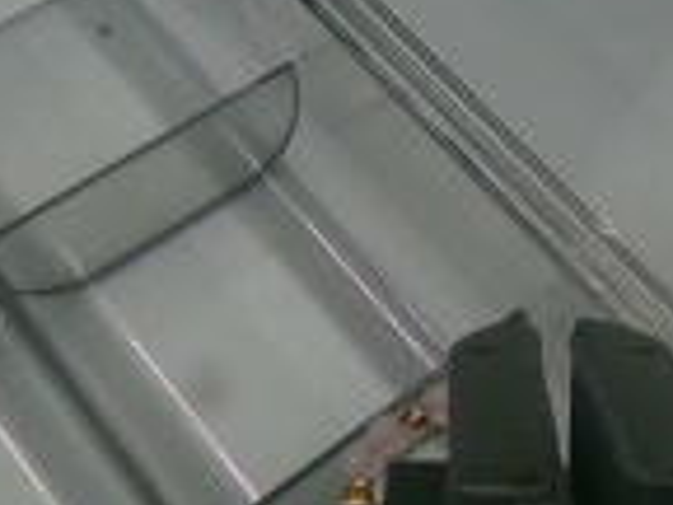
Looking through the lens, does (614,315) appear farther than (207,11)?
No

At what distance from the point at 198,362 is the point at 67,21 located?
0.263 feet

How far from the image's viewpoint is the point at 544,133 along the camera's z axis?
199 millimetres

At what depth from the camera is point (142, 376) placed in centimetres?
17.2

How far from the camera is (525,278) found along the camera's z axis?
15.0 centimetres

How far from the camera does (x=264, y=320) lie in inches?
7.01

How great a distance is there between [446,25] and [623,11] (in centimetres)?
3.8

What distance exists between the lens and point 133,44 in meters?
0.209

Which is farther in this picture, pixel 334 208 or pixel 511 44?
pixel 511 44

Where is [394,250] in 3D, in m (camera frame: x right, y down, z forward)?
(0.011, 0.000, 0.180)

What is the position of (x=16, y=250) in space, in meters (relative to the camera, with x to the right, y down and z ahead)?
(-0.049, 0.000, 0.163)

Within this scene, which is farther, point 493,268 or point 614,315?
point 493,268

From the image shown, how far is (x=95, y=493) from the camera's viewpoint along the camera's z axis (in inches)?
6.44

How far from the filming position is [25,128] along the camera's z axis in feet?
0.651

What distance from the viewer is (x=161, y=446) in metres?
0.166

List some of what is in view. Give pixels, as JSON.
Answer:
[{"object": "ring", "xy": [380, 451]}]

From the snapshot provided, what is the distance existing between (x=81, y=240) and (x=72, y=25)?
59 millimetres

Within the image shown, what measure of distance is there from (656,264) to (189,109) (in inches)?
3.67
